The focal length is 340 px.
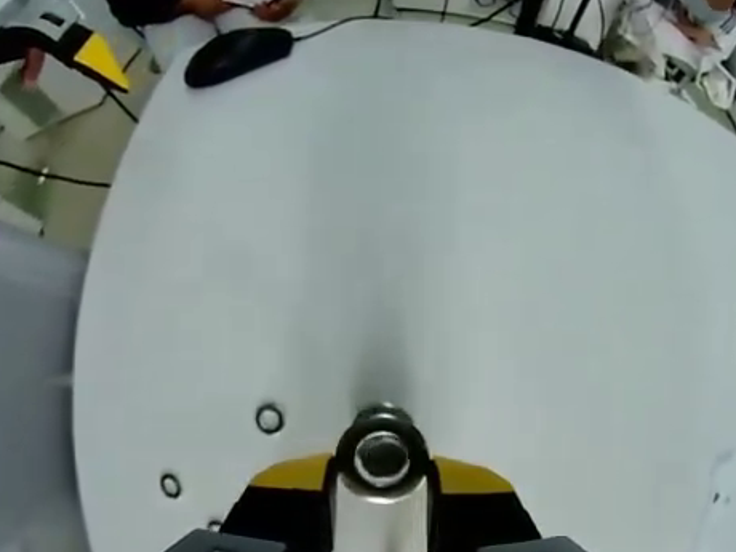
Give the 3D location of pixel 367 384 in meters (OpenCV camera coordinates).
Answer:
(0.000, 0.062, 0.187)

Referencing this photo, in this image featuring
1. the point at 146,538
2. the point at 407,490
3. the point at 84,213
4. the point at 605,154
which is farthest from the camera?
the point at 84,213

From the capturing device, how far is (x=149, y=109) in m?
0.270

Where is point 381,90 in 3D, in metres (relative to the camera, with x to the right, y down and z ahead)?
(0.011, -0.155, 0.252)

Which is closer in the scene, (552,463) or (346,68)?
(552,463)

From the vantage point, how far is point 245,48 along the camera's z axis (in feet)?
0.821

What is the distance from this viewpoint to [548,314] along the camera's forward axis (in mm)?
194

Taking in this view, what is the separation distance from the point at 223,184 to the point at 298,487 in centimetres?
21.8

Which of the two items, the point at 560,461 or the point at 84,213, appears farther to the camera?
the point at 84,213

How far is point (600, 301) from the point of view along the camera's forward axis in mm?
195

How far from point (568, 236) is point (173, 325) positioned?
0.917 ft

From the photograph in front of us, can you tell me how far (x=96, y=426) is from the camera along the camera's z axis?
0.596 ft

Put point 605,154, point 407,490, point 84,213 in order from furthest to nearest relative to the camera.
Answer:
point 84,213
point 605,154
point 407,490

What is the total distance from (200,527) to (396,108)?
1.107ft

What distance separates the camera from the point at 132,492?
0.546ft

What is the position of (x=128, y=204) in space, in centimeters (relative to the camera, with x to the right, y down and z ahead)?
(-20.3, -6.8, 23.5)

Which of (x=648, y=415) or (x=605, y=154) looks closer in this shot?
(x=648, y=415)

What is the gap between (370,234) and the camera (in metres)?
0.213

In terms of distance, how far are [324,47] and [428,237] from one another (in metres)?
0.225

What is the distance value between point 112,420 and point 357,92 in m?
0.320

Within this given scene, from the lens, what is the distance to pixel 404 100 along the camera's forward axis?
0.813ft

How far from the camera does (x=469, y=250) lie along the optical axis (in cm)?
20.8

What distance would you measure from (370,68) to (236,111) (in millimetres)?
122
